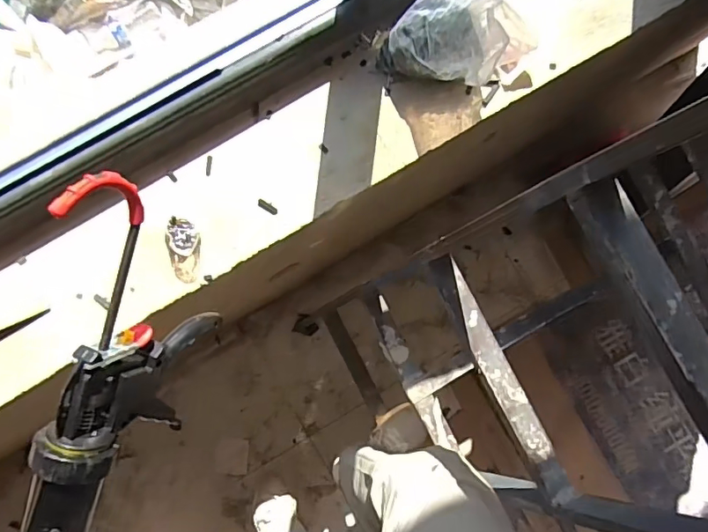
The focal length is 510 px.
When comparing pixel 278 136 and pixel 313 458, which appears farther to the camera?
pixel 313 458

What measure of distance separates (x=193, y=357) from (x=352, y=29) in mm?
1090

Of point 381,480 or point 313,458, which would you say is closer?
point 381,480

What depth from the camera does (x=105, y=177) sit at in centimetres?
36.2

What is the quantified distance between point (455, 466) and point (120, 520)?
1237 mm

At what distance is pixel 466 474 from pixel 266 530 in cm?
70.7

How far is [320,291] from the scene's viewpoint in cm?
155.0

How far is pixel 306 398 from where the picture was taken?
156.5cm

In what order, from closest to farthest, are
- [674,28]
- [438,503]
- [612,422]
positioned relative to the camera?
[438,503] < [674,28] < [612,422]

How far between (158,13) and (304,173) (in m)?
1.143

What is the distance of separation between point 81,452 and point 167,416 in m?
0.123

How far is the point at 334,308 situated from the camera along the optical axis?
1.231 meters

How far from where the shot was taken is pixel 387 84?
0.827 meters

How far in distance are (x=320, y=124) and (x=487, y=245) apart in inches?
35.27

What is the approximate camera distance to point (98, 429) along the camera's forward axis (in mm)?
424

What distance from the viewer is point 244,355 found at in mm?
1564

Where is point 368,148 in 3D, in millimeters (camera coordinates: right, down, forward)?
(23, -188, 818)

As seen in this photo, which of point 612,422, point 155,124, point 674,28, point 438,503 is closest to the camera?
point 438,503

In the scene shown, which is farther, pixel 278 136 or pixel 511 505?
pixel 511 505

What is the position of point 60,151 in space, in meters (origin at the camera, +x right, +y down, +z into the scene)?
(-0.409, -0.159, 0.712)

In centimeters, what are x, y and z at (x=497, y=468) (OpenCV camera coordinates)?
(42.6, 59.8, 151.6)

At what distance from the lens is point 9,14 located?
157.7 cm

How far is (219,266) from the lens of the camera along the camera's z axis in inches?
31.58
